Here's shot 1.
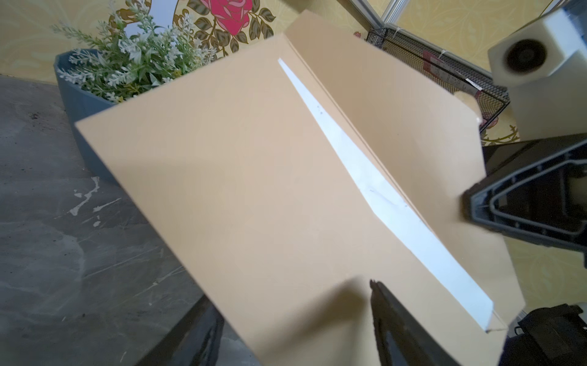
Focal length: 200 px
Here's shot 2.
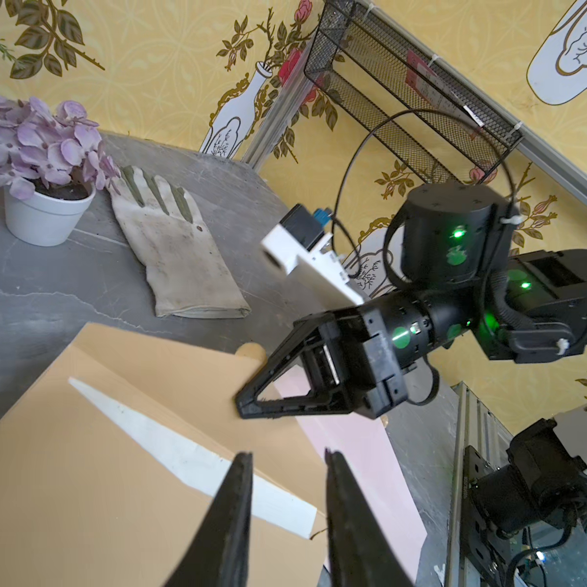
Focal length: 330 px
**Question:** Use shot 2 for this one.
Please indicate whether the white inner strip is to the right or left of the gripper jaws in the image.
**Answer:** Left

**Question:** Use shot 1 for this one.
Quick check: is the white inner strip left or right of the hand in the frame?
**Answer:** Right

